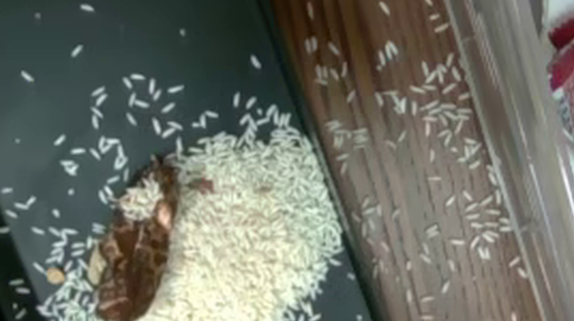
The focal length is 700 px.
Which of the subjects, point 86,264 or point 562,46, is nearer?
point 562,46

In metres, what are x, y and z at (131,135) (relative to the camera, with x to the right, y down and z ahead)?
(-0.069, -0.011, 0.308)

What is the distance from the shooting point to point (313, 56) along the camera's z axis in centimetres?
29.7

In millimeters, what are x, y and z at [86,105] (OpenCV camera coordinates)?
(-89, -24, 308)

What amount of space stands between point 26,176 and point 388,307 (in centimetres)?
17.5

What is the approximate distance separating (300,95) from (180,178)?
6.5 centimetres

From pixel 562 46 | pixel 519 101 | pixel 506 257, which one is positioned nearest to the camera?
pixel 562 46

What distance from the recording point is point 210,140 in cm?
30.5

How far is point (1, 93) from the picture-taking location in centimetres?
31.0

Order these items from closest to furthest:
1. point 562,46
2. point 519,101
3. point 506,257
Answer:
point 562,46
point 519,101
point 506,257

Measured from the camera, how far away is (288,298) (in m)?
0.315

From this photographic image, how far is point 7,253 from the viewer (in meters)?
0.324

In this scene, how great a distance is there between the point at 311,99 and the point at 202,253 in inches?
3.30

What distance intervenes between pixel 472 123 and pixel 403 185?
39 mm

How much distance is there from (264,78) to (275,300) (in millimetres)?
100

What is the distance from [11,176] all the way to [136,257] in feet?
0.247

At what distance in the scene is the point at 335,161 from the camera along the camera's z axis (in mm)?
305

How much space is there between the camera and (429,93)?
29.7 centimetres

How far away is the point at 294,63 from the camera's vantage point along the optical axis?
298mm

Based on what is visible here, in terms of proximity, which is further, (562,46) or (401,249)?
(401,249)

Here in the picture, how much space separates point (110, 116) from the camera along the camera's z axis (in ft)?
1.009

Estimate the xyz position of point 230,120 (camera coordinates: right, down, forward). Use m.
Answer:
(-0.025, -0.017, 0.303)
